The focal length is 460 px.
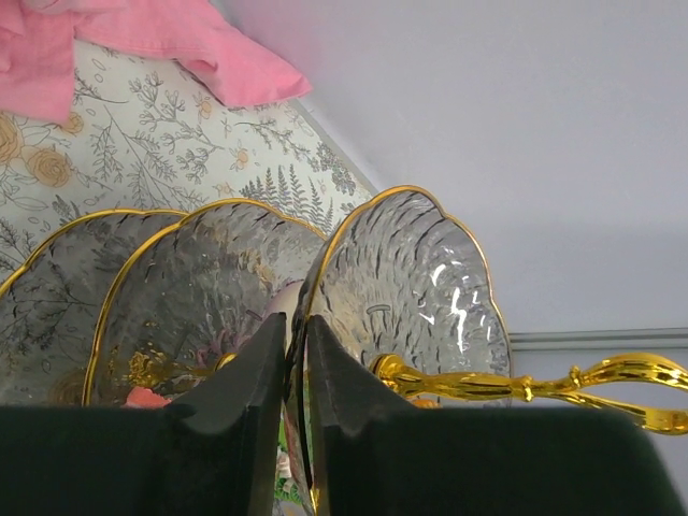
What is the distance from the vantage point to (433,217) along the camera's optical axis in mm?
213

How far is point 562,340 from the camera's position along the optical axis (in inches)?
36.19

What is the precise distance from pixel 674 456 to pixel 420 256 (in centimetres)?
77.9

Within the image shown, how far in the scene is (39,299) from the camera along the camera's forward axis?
0.286 meters

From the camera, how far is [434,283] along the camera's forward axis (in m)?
0.214

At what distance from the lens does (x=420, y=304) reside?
208 mm

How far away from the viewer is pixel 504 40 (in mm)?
438

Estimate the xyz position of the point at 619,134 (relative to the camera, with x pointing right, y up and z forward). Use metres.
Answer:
(0.284, 0.127, 0.502)

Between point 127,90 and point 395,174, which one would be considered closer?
point 127,90

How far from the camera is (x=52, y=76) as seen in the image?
0.296 m

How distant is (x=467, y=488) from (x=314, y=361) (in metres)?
0.078

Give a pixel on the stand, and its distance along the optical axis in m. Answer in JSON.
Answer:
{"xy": [410, 280], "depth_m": 0.204}

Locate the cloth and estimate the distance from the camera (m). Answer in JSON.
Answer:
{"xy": [60, 55], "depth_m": 0.299}

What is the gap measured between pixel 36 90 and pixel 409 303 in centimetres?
28.2

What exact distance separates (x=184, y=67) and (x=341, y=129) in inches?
8.56

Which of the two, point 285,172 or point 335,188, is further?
point 335,188

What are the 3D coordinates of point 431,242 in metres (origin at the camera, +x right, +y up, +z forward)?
(0.039, 0.007, 0.212)

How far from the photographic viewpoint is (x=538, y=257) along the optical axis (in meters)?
0.719

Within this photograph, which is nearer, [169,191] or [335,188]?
[169,191]
